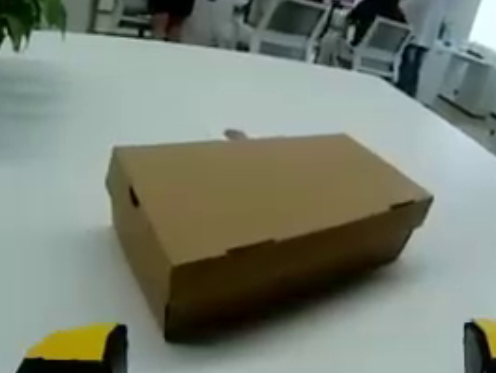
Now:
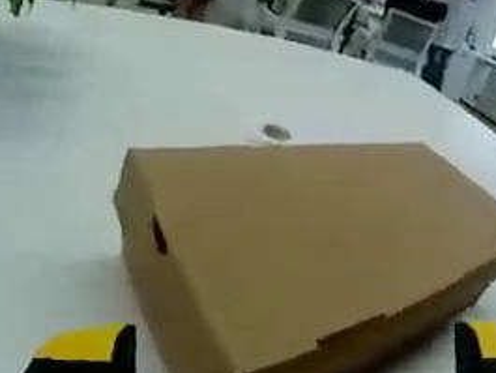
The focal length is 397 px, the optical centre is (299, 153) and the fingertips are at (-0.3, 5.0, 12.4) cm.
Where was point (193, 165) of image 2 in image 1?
[162, 154]
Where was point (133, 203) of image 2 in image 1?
[118, 183]
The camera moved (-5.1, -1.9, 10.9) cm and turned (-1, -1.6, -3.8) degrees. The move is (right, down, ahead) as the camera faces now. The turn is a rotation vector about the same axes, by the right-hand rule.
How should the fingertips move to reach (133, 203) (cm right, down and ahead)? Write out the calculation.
Match in image 1: (118, 183)
Lens distortion: large, but it mostly cancels out here
With the camera's turn undone = (118, 183) rotated by (1, 1.6, 3.8) degrees = (130, 164)
Parallax in y = 164 - 203 = -39 px
Pixels from centre = 164 - 153 = 11 px
Depth = (focal length · move down - pixels from centre · move ahead) / parallax = (397 · (-1.9) - 11 · 10.9) / (-39) = (-754.3 - 119.9) / (-39) = -874.2 / (-39) = 22.4 cm
Right of the camera ≈ -10.0 cm
Down from the camera ≈ 3.0 cm
From the fingertips = (right, down, depth) - fingertips = (-10.0, 3.0, 22.4) - (-0.3, 5.0, 12.4) = (-9.7, -2.0, 10.0) cm
Would the fingertips close on that exact spot? no
